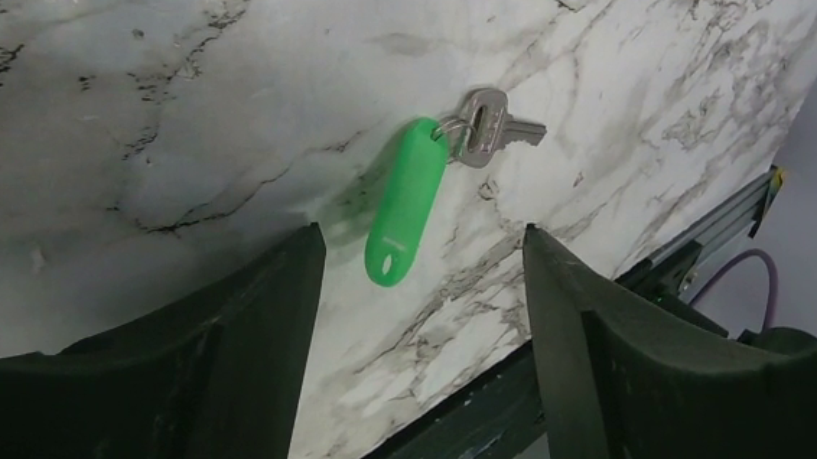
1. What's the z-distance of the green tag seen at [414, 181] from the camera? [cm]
15.8 centimetres or so.
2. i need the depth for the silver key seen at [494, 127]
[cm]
Around 18.2 centimetres.
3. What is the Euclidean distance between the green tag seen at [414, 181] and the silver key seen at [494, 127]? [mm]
About 38 millimetres.
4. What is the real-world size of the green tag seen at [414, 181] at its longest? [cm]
I'd guess 4.8 centimetres.
